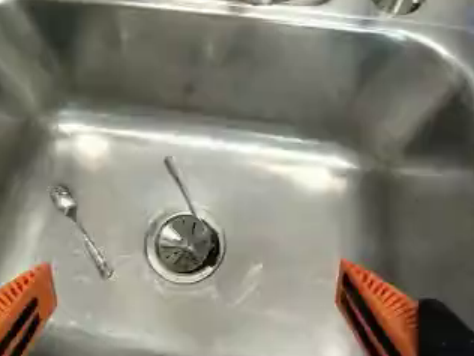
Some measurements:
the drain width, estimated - 11.1 cm
